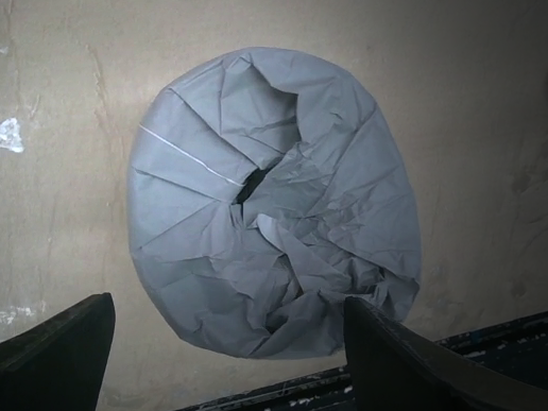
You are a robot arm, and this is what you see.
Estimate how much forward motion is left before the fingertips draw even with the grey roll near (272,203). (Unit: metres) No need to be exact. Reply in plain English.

Approximately 0.03 m.

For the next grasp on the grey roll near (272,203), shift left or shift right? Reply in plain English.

Easy: right.

